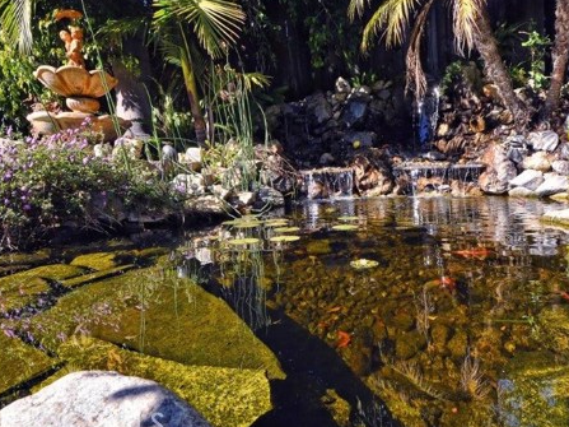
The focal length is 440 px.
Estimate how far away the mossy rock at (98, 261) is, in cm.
304.9
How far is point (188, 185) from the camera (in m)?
5.00
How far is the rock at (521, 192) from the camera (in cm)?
586.3
